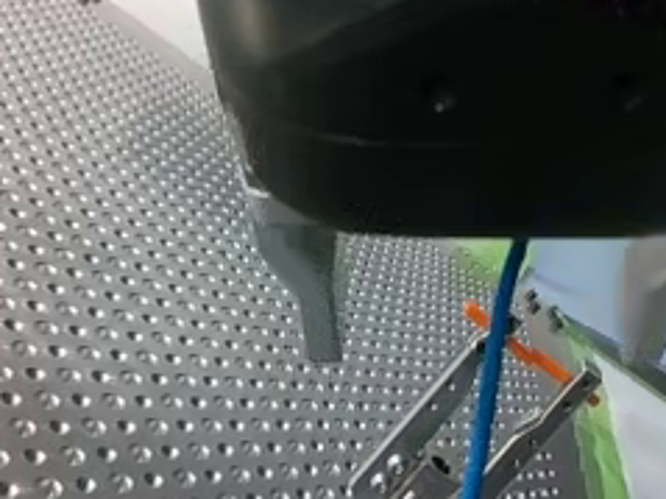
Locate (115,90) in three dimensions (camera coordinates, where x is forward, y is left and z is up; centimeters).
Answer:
(65.0, 15.8, 11.6)

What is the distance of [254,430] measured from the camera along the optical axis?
39.3 cm

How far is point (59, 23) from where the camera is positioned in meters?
0.699

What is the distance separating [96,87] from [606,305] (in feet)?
1.927

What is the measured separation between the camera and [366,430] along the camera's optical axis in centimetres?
44.8

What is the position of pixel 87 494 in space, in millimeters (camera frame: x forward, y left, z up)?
(307, 86, -87)

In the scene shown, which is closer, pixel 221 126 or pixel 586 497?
pixel 586 497

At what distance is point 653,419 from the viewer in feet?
2.507

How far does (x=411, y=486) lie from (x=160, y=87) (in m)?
0.559

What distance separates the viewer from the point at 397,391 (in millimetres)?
510

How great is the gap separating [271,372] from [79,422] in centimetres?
12.6

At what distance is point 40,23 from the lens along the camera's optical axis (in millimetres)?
673

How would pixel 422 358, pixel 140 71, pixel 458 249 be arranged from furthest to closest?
1. pixel 458 249
2. pixel 140 71
3. pixel 422 358

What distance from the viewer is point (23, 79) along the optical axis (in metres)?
0.571

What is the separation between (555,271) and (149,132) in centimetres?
50.4

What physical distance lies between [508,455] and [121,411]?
0.200 meters

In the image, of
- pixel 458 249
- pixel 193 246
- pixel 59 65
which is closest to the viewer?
pixel 193 246

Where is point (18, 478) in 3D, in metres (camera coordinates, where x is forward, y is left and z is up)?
(0.296, 0.106, -0.078)

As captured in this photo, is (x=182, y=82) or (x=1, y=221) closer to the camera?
(x=1, y=221)

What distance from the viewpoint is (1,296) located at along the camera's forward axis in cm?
37.5

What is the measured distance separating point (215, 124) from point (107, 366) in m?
0.375

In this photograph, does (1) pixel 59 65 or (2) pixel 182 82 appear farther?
(2) pixel 182 82

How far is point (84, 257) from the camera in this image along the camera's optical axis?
1.438 feet
